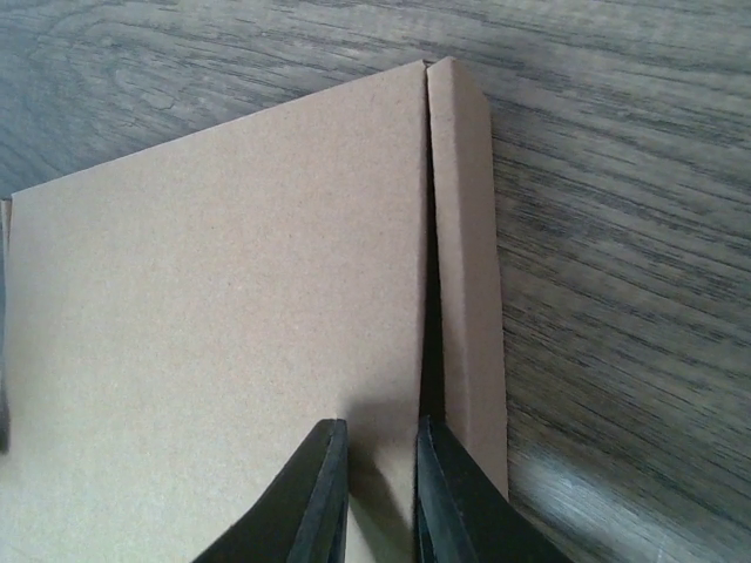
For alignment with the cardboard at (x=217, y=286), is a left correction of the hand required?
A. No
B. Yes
B
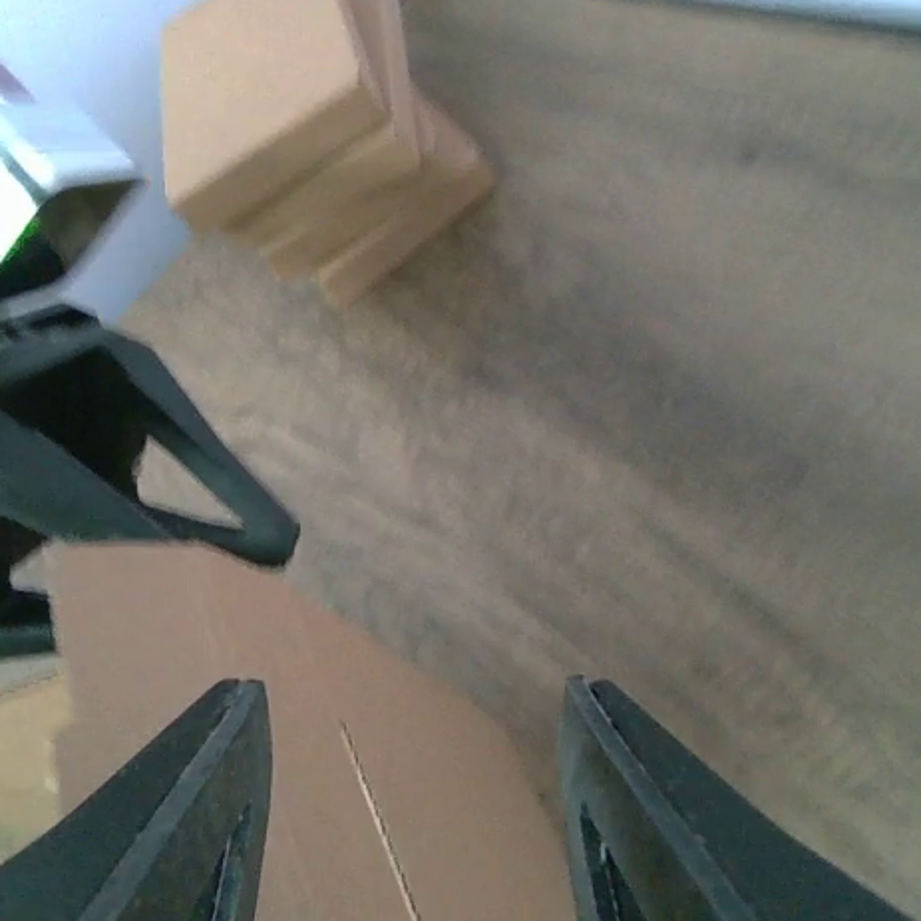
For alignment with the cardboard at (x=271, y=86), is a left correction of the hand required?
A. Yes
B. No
A
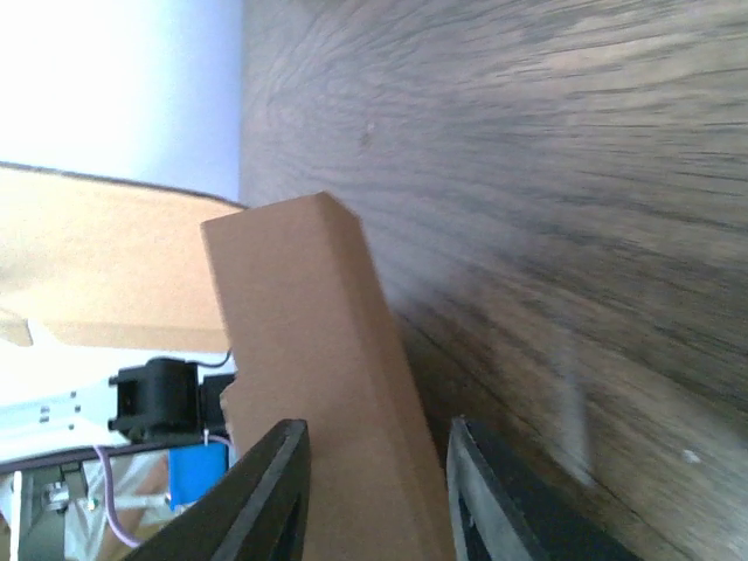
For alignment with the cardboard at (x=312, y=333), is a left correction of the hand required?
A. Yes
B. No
A
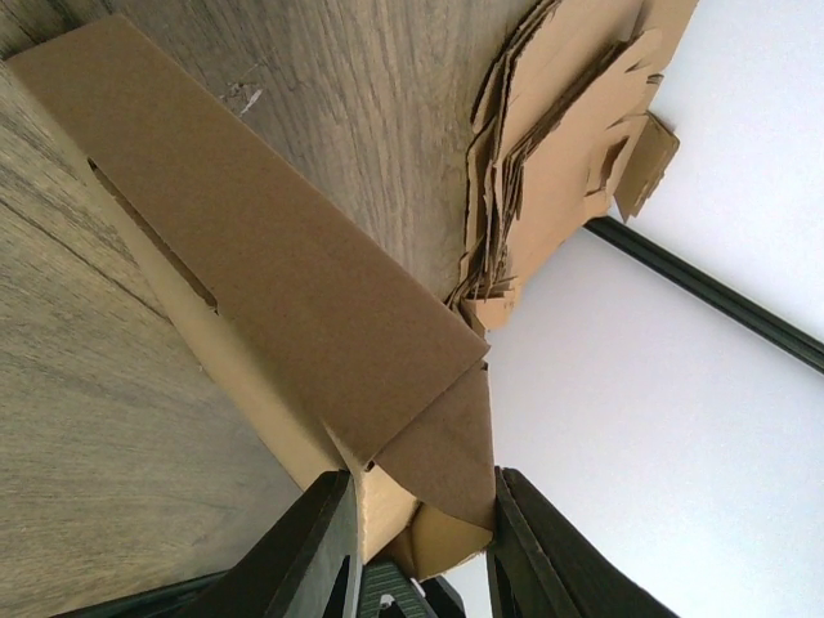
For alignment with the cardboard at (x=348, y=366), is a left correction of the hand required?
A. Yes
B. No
A
